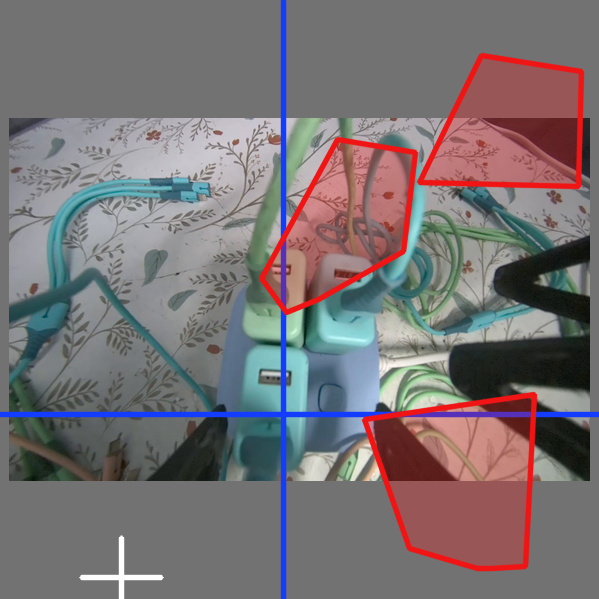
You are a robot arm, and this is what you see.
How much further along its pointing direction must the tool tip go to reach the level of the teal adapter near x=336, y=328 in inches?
0.4 inches

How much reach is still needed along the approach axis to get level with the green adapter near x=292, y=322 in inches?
0.4 inches

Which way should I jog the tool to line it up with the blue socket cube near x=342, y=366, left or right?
right

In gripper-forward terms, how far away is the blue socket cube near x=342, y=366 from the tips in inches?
1.3 inches

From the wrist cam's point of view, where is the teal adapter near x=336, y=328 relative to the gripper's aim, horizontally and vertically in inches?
0.6 inches to the right, 1.5 inches up

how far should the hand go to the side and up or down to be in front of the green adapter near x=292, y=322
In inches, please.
0.1 inches to the left, 1.6 inches up

